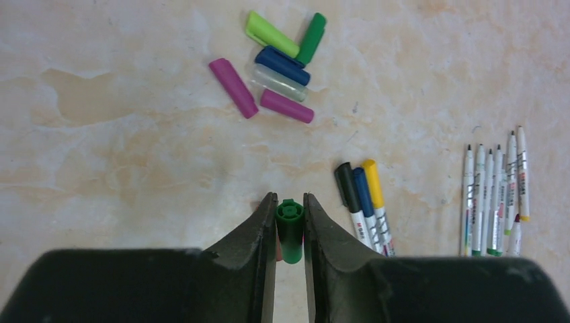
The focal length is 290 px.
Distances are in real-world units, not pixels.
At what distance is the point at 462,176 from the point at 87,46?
0.360m

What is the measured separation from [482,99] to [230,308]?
393mm

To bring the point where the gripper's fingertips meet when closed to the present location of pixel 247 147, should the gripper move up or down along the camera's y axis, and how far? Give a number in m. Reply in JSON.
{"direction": "up", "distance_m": 0.029}

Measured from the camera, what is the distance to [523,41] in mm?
389

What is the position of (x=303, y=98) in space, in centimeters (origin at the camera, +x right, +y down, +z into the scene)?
(1.0, -4.6, 21.3)

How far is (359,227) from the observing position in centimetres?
24.2

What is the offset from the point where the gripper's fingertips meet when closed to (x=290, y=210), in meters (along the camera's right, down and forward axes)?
(0.000, 0.002, -0.019)

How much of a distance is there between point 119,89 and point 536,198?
536 millimetres

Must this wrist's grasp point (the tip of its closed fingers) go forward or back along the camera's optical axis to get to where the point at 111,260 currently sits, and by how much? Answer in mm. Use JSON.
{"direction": "back", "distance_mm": 116}

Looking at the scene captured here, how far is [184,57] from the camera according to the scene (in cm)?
17.8

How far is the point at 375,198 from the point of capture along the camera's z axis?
0.248 metres

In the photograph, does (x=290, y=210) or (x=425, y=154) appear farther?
(x=425, y=154)

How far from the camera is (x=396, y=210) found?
0.903ft

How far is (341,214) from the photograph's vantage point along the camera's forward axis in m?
0.242

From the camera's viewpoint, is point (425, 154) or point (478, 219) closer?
point (425, 154)

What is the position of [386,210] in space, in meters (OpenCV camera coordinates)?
(0.090, 0.045, 0.268)

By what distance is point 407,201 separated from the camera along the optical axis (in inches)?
11.13

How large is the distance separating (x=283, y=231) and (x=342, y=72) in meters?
0.158

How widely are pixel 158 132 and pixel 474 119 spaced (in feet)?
1.108

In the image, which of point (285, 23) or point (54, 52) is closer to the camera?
point (54, 52)

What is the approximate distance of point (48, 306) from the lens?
0.098 feet

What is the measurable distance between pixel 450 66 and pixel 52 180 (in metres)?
0.355

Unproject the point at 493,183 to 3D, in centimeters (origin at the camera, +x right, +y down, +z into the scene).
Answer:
(25.0, 2.7, 35.2)

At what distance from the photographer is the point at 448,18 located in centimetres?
30.7

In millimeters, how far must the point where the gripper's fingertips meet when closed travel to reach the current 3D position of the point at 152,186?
85

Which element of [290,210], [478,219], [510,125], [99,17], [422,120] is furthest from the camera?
[510,125]

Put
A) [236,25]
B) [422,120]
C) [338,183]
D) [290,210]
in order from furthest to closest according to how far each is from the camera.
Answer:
[422,120], [338,183], [236,25], [290,210]
